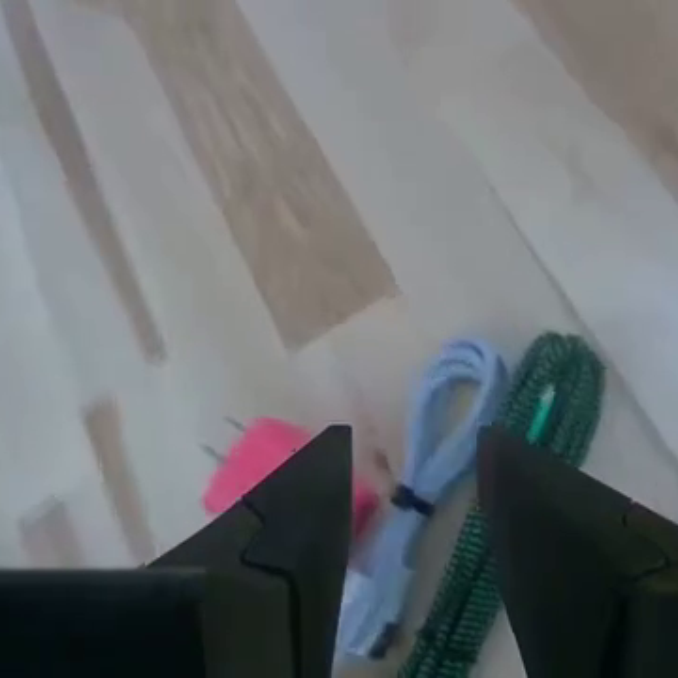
Q1. aim check on the pink plug charger @ x=274, y=439, tolerance 3 centimetres
A1. no

Q2. How far is the pink plug charger @ x=274, y=439 from me, looking through this camera? Roughly is fine.
A2. That's 18 centimetres.

